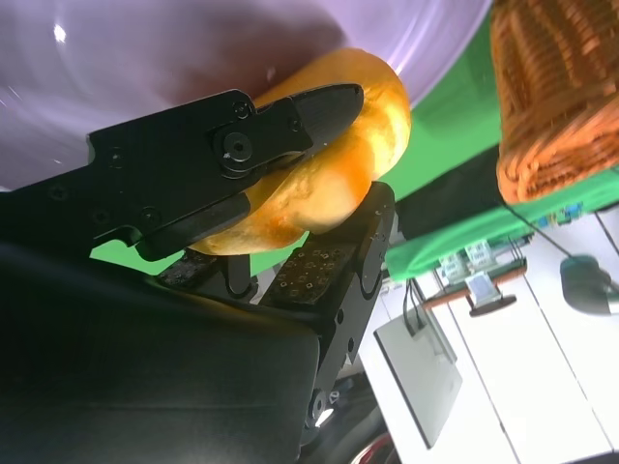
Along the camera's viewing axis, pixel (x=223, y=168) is 0.079 m out.
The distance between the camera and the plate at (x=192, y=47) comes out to 0.138 m.
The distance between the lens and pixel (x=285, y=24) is 0.143 m.
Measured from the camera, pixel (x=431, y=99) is 0.260 m away.
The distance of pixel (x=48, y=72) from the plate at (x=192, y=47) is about 0.049 m.
